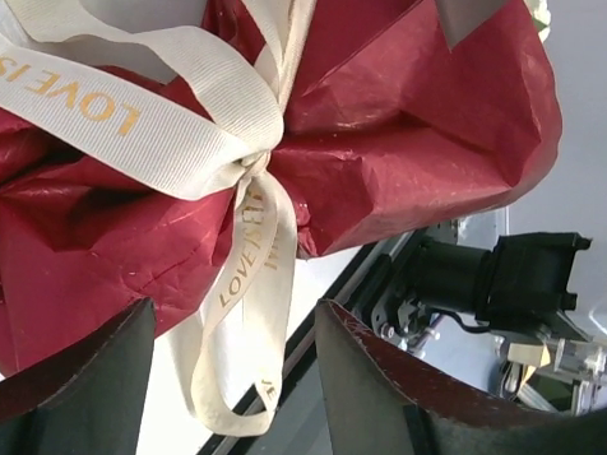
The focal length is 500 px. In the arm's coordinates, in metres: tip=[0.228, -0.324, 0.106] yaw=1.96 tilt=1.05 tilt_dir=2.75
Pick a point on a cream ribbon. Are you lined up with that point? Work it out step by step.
Cream ribbon: at (186, 156)
Spot straight below the gripper: (163, 300)
Offset right in the picture: about -0.002 m
Offset up in the picture: about 0.048 m
Picture right, in the arm's axes = (cos(yaw), sin(yaw)) = (cos(1.96), sin(1.96)) = (-0.379, 0.925)
Picture up, in the arm's axes = (-sin(yaw), cos(yaw)) = (-0.925, -0.379)
Move = offset right * picture right + offset up * picture up = -0.002 * (-0.379, 0.925) + 0.048 * (-0.925, -0.379) = (-0.044, -0.020) m
New position = tip + move = (0.228, -0.324) + (-0.044, -0.020) = (0.184, -0.344) m
Distance to move = sqrt((-0.044)^2 + (-0.020)^2) = 0.048 m
Lined up (within 0.02 m)? 0.048 >= 0.02, so no
